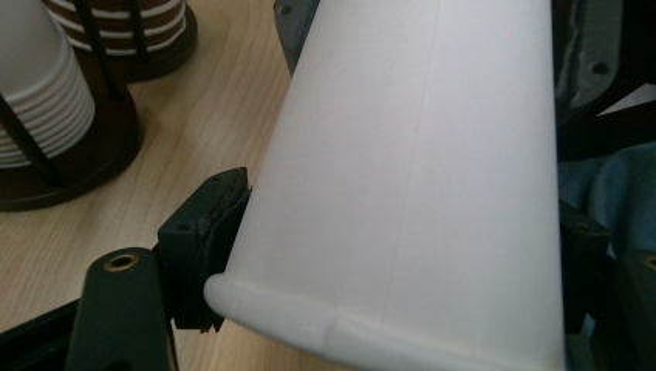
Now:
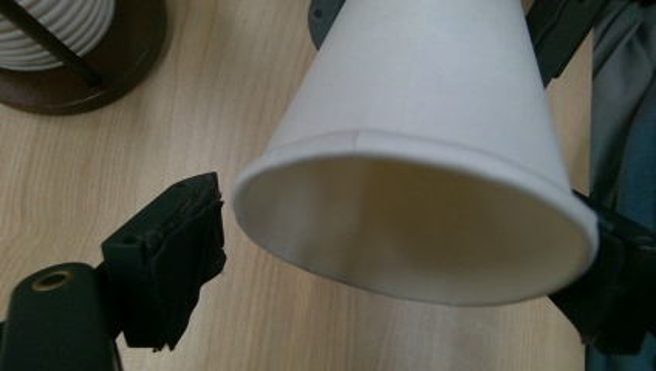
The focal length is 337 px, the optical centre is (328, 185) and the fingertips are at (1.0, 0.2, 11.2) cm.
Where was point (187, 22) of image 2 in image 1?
[155, 141]
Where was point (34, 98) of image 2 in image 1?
out of view
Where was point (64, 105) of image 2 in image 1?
[14, 201]
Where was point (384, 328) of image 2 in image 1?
out of view
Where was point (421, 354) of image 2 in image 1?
out of view
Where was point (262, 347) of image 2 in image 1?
out of view
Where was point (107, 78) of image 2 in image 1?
[67, 179]
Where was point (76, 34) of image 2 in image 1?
[52, 139]
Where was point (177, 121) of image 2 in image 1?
[127, 223]
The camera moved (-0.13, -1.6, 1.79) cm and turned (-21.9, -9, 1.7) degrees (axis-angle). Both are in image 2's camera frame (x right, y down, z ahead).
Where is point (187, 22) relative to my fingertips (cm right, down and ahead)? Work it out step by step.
Match in image 1: (155, 141)
Lens distortion: small, but the shift is too small to rely on once the turn is undone
Depth ≈ 18.8 cm
Right of the camera = (x - centre x) * depth / focal length = (187 - 328) * 18.8 / 337 = -7.9 cm
Down from the camera = (y - centre y) * depth / focal length = (22 - 185) * 18.8 / 337 = -9.1 cm
From the fingertips = (right, down, depth) - fingertips = (-7.9, -9.1, 18.8) - (1.0, 0.2, 11.2) = (-8.9, -9.3, 7.6) cm
Would the fingertips close on that exact spot? no
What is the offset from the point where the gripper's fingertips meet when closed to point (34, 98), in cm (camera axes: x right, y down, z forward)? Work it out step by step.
Match in image 1: out of view, so can't triangulate
Depth ≈ 16.1 cm
Right of the camera ≈ -14.2 cm
Down from the camera ≈ -4.2 cm
From the fingertips = (right, down, depth) - fingertips = (-14.2, -4.2, 16.1) - (1.0, 0.2, 11.2) = (-15.2, -4.4, 4.9) cm
Would the fingertips close on that exact spot? no
